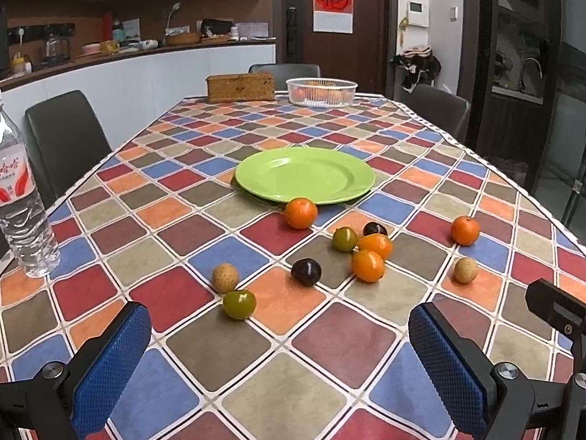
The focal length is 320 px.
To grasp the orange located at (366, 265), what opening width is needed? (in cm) 3.3 centimeters or so.
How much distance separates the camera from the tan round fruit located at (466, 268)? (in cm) 29.2 centimeters, roughly.
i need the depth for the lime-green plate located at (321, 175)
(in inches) About 20.6 inches from the camera.
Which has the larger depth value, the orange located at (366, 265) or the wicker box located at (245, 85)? The wicker box.
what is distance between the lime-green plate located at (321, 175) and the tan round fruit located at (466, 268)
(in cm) Close to 29.3 centimeters.
